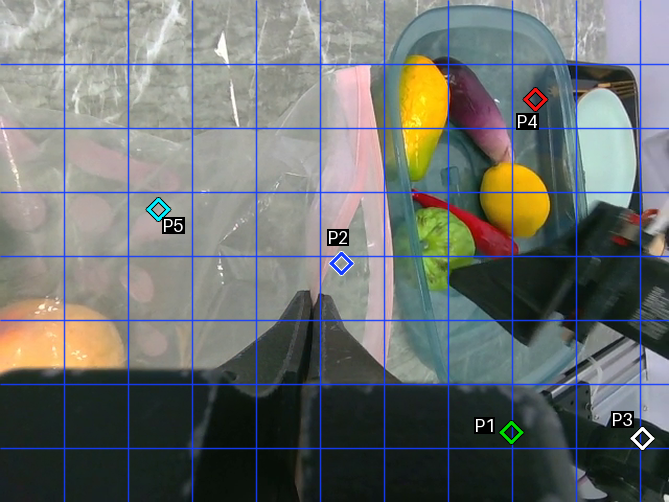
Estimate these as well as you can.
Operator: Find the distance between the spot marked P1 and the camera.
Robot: 3.0 cm
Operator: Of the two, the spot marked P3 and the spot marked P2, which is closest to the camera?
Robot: the spot marked P2
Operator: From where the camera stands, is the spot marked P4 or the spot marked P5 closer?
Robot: the spot marked P5
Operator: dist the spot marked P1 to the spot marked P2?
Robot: 35.1 cm
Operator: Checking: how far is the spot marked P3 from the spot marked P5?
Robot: 54.2 cm
